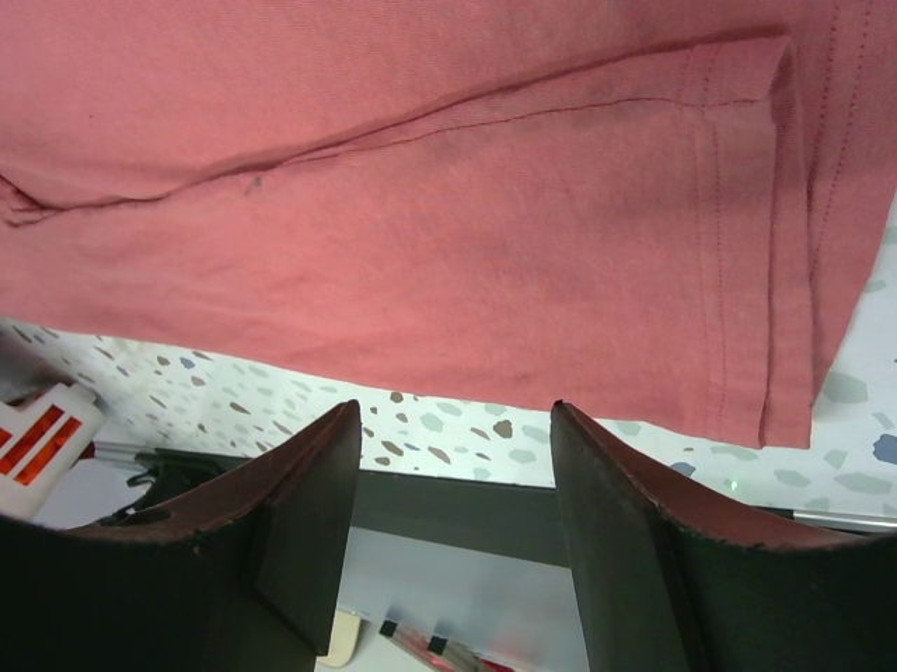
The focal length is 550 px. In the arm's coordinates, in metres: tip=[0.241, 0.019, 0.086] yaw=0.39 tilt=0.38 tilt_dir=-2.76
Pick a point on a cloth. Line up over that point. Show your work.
Cloth: at (608, 206)
Going straight down, the gripper lands at: (537, 236)
Error right in the image ≈ 0.021 m
Error up in the image ≈ 0.019 m
Image right, in the arm's axes = (cos(yaw), sin(yaw)) = (cos(0.39), sin(0.39)) = (0.925, 0.380)
Image up, in the arm's axes = (-sin(yaw), cos(yaw)) = (-0.380, 0.925)
Move = error right × image right + error up × image up = 0.021 × (0.925, 0.380) + 0.019 × (-0.380, 0.925) = (0.012, 0.026) m
New position = tip + move = (0.241, 0.019) + (0.012, 0.026) = (0.253, 0.045) m
Length of the move = √(0.012² + 0.026²) = 0.029 m
Lined up before the move (within 0.02 m)? 0.029 ≥ 0.02, so no
